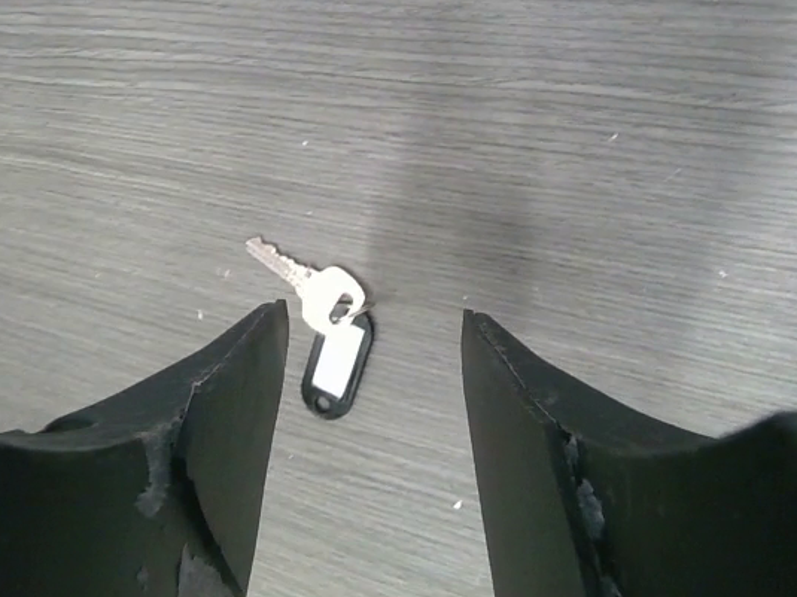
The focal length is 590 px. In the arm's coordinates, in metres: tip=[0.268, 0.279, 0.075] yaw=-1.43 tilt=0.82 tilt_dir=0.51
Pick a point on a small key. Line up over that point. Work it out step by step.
Small key: at (322, 289)
Where the gripper would land: (437, 286)
Error right in the picture ≈ -0.044 m
Error up in the picture ≈ -0.004 m
Picture right, in the arm's axes = (cos(yaw), sin(yaw)) = (cos(-1.43), sin(-1.43)) = (0.140, -0.990)
Picture up, in the arm's axes = (-sin(yaw), cos(yaw)) = (0.990, 0.140)
Move = error right × picture right + error up × picture up = -0.044 × (0.140, -0.990) + (-0.004) × (0.990, 0.140) = (-0.010, 0.043) m
New position = tip + move = (0.268, 0.279) + (-0.010, 0.043) = (0.258, 0.322) m
Distance to move = √((-0.010)² + 0.043²) = 0.044 m
Lined up already (within 0.02 m)? 0.044 ≥ 0.02, so no
